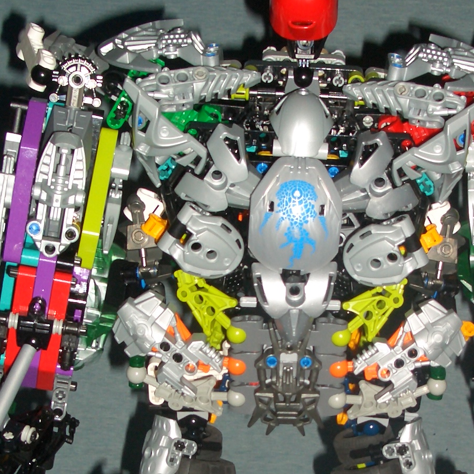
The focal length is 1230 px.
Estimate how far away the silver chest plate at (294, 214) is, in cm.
53.2
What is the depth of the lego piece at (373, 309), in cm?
58.8
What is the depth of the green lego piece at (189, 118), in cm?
55.5
